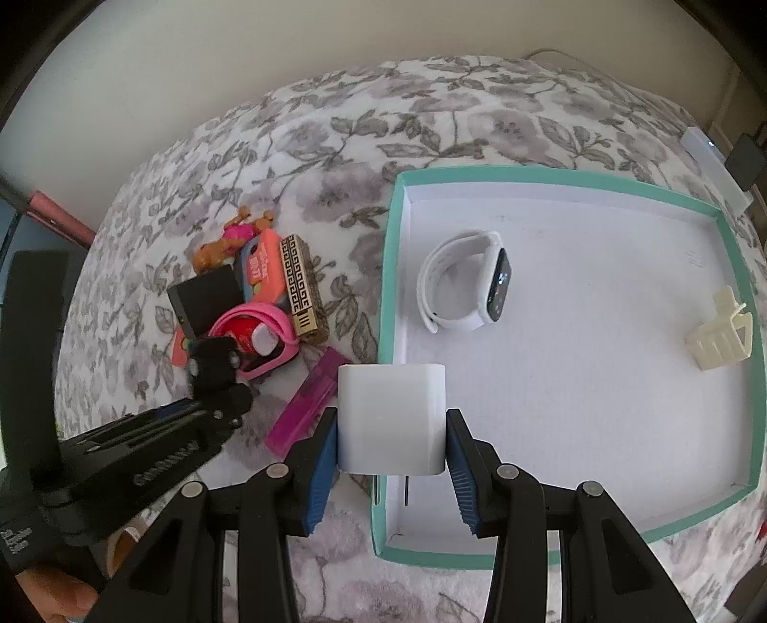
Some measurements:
> With the gripper camera fixed, should the tray near column 584, row 384 be shifted right or left to centre it horizontally?
left
> The tray near column 584, row 384 stays where it is. Does the white charger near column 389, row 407 need to be moved left or right to reach it?
right
> Which 3D move takes the white smartwatch near column 470, row 243 to the white charger near column 389, row 407, stated as camera left/right, up/down and forward/back distances? In millimeters, please.
46 left, 79 down and 53 back
> Is the white charger less wide than 20 millimeters?
No.
> Is the white smartwatch down or up from the tray near column 584, row 384 as it appears in the image?
up
